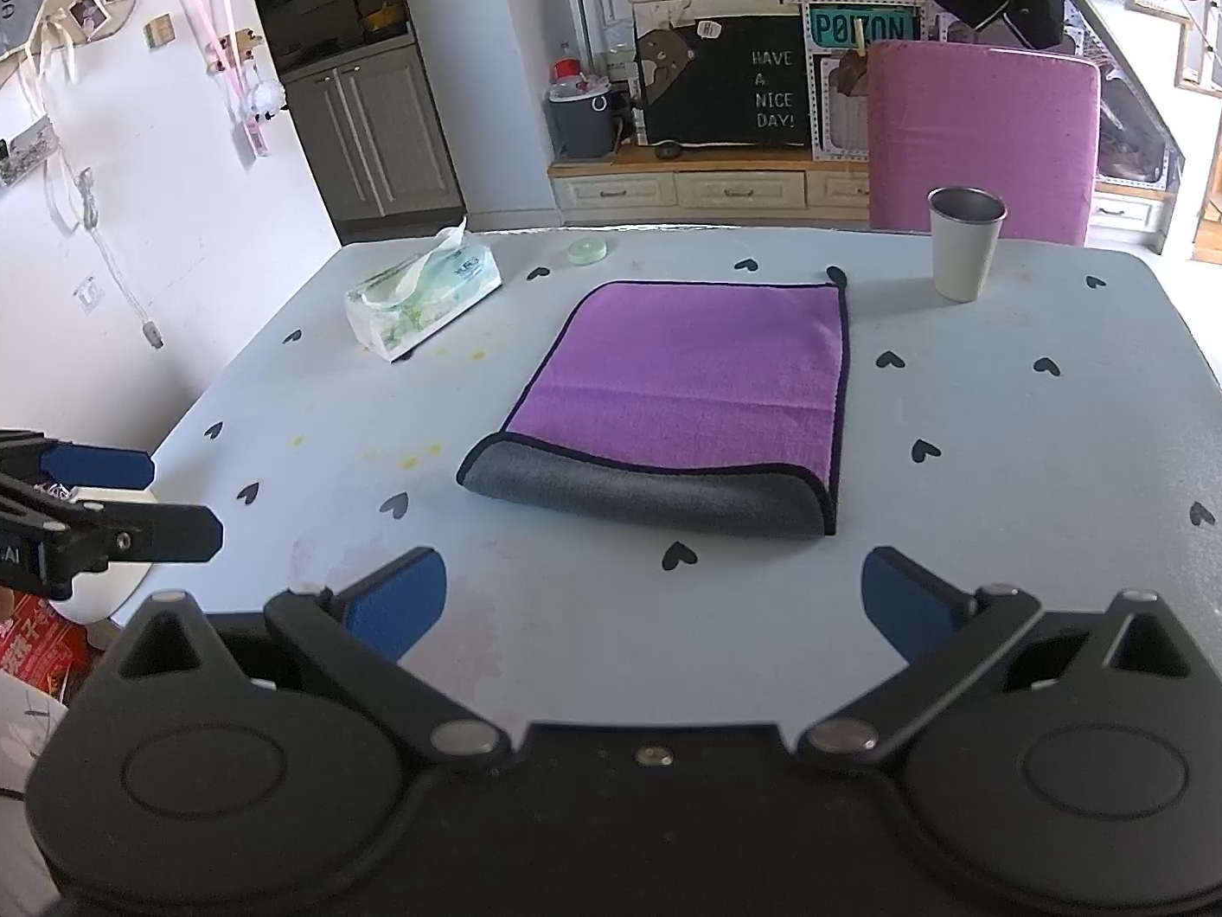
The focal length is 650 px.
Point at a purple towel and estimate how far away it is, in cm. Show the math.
Position in the image: (714, 387)
Edge pixels: (525, 390), (840, 411)
Apparent size = √((840 - 525)² + (411 - 390)²) = 316 px
Physical size ≈ 29.2 cm
Distance = focal length × physical size / apparent size = 650 × 29.2 / 316 = 60.1 cm
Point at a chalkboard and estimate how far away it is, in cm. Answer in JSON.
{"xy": [724, 79], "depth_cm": 207.2}
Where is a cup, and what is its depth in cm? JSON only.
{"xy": [964, 215], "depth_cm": 60.4}
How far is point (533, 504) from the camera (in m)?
0.51
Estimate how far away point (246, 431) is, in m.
0.64
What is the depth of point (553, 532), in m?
0.48
